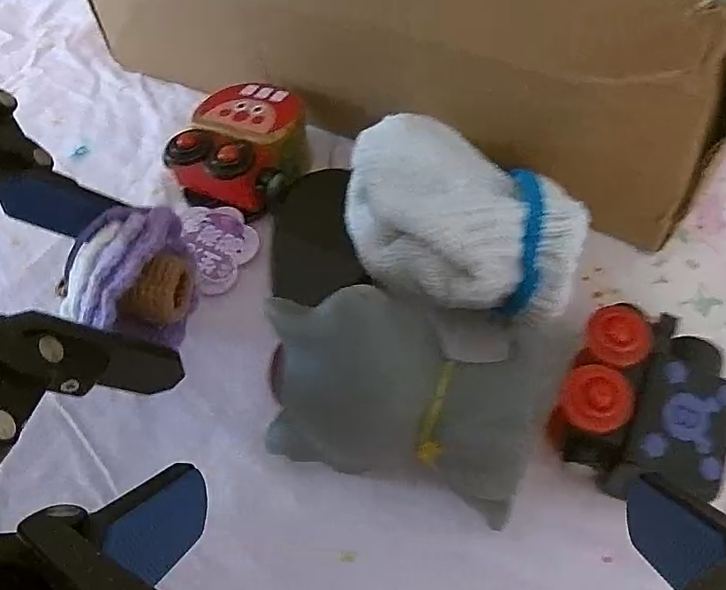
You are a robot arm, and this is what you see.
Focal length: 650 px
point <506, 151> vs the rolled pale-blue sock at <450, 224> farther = point <506, 151>
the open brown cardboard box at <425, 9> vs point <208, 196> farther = point <208, 196>
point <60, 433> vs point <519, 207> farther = point <60, 433>
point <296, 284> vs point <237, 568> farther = point <296, 284>
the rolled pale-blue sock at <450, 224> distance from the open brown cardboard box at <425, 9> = 7 cm
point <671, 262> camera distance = 22 cm
